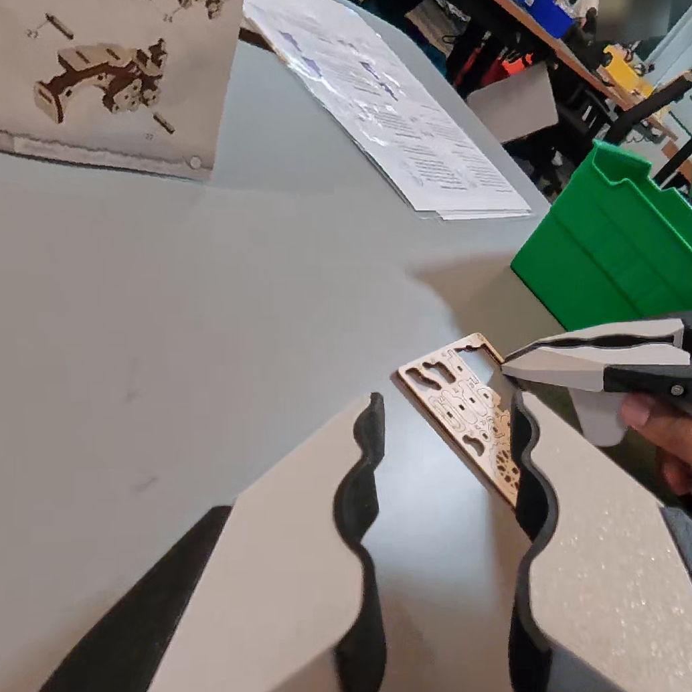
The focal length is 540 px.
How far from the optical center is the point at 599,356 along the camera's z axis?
0.856 ft

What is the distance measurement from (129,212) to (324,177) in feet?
0.464

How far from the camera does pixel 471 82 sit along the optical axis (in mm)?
3240

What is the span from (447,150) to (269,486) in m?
0.482

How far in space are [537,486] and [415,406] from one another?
15.5 centimetres

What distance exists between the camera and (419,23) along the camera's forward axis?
3.434 meters

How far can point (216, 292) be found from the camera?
233 mm

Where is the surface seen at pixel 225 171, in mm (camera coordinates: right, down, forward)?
(-52, -79, 298)

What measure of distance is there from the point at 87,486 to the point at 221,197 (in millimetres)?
163

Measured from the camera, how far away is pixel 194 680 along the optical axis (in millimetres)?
64

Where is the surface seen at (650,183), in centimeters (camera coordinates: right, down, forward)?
(29.9, -15.8, 51.3)

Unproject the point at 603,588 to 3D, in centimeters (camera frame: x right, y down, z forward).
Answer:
(3.7, 3.4, 6.6)

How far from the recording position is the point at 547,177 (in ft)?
11.296

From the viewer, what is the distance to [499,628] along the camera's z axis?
0.179m

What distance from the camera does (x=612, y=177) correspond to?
0.457 metres

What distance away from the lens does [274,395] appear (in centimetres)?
21.0
